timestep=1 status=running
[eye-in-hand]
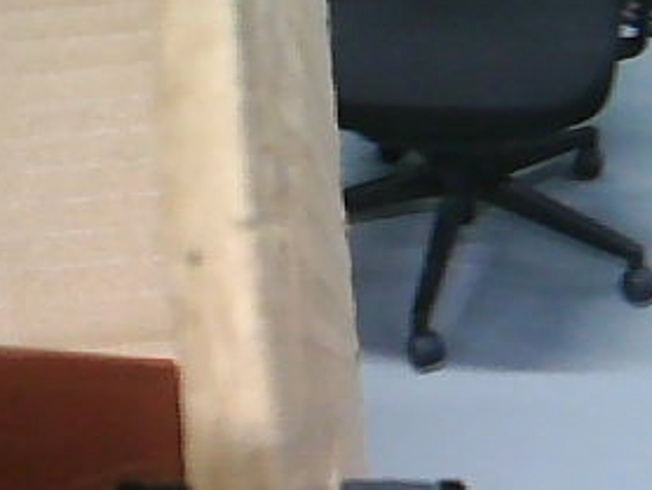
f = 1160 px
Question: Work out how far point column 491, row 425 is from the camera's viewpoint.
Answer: Roughly 4.8 ft.

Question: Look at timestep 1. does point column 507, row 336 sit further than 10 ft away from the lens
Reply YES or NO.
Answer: NO.

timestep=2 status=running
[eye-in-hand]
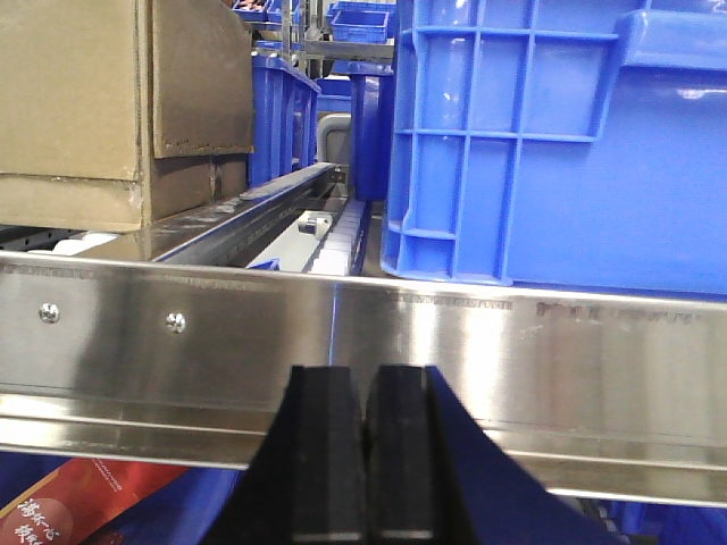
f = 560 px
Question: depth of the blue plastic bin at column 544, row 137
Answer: Roughly 0.9 ft.

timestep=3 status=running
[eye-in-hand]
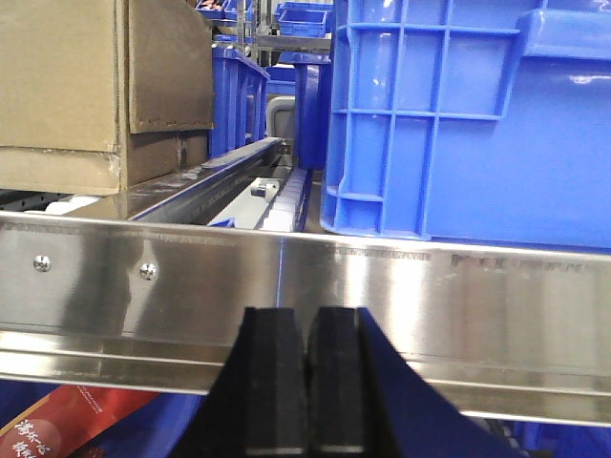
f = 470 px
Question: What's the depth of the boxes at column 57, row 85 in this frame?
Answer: Roughly 1.3 ft.

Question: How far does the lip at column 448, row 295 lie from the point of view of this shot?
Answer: Roughly 0.8 ft.

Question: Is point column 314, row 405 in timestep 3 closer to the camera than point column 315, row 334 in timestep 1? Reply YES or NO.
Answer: YES.

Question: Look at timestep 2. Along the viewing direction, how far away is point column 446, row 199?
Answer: Roughly 1.0 ft.

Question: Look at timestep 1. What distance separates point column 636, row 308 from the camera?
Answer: Roughly 5.2 ft.

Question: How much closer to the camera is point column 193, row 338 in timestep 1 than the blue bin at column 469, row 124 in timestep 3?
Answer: 0.7 ft.

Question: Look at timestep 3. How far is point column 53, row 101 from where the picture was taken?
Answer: Roughly 1.3 ft.

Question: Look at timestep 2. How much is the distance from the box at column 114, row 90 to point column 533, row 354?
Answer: Roughly 1.1 ft.

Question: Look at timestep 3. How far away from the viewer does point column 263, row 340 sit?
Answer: Roughly 0.3 ft.

